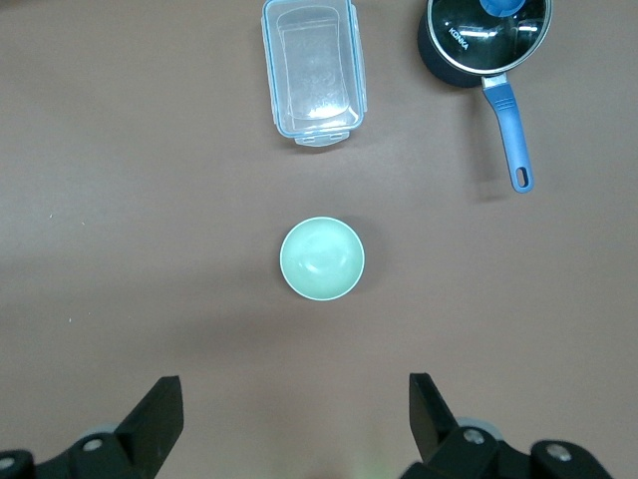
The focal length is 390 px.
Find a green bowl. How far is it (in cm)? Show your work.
Location: (322, 258)
Edge pixels: (292, 229), (351, 288)
Size in the image = √((351 − 292)² + (288 − 229)²) = 83 px
Physical size ≈ 13.7 cm
Depth = focal length × physical size / size in the image = 390 × 13.7 / 83 = 64.4 cm
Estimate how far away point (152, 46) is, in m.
0.629
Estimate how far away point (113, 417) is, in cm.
69.4
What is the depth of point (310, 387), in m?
0.677
